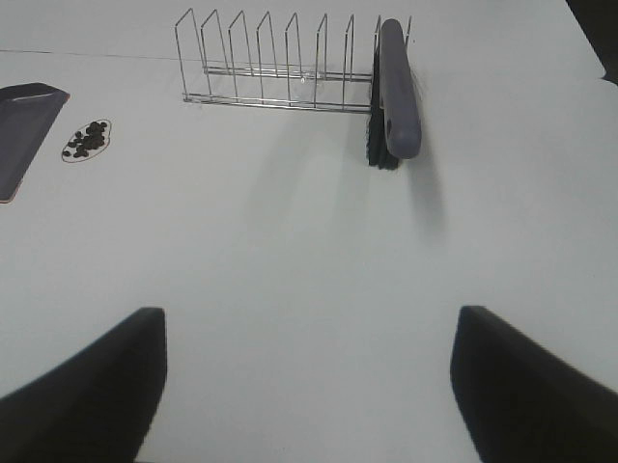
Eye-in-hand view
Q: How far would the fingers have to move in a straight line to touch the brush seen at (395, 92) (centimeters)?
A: approx. 35.5 centimeters
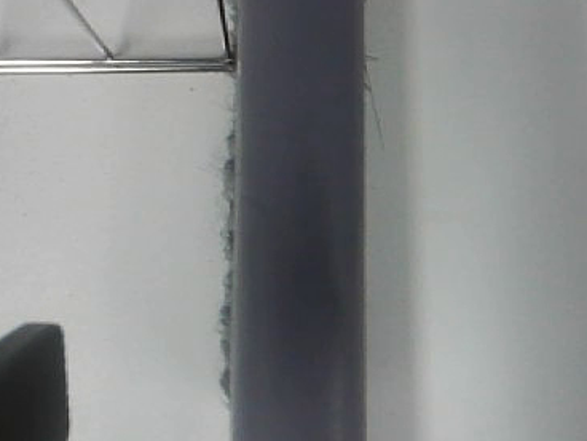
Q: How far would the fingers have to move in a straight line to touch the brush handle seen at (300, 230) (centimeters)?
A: approx. 5.0 centimeters
